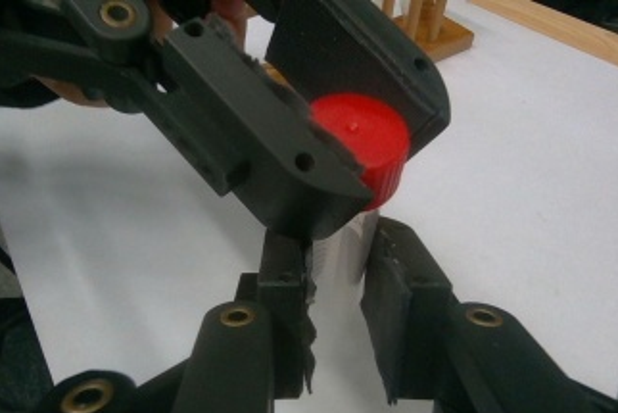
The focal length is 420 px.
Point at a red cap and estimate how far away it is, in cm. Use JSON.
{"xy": [367, 125], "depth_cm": 7.8}
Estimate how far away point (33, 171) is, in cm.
31.6
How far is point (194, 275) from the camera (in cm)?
25.5
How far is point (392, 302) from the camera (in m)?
0.081
